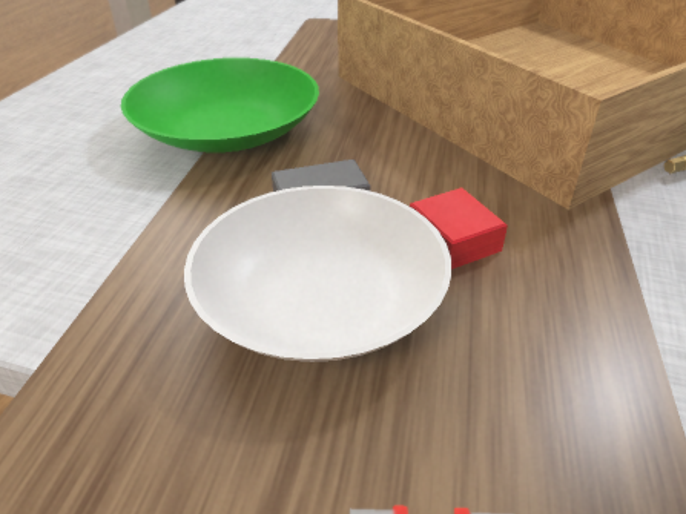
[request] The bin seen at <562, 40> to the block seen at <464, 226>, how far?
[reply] 377 mm.
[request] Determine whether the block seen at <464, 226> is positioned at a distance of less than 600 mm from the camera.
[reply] Yes.
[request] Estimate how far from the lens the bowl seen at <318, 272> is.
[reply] 304 mm.
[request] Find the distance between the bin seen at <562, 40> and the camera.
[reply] 579 mm.
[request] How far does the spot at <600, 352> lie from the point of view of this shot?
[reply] 264 mm.
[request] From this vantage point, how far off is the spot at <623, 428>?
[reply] 232 mm.
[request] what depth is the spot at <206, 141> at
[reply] 369 mm.
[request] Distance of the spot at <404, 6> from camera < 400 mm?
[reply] No.
